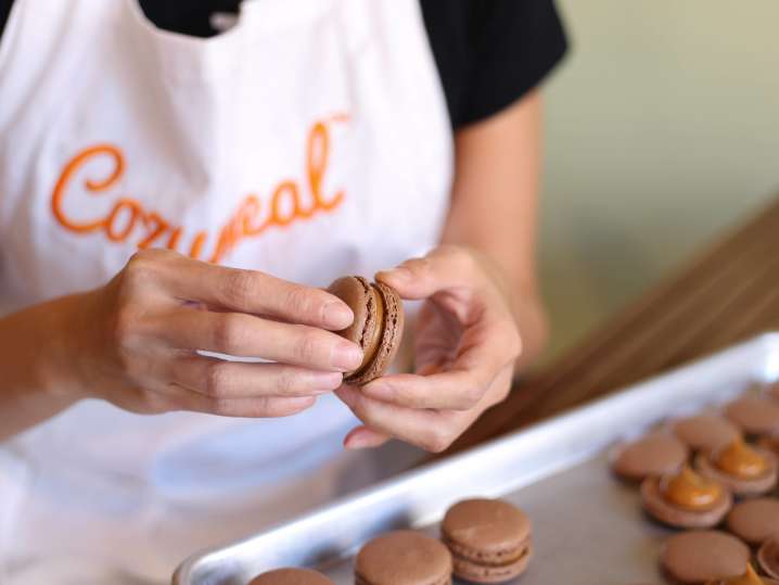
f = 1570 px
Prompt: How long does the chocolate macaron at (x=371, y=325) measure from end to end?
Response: roughly 44 millimetres

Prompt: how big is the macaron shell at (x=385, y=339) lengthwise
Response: roughly 41 millimetres

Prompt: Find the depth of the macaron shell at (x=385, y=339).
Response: roughly 689 millimetres

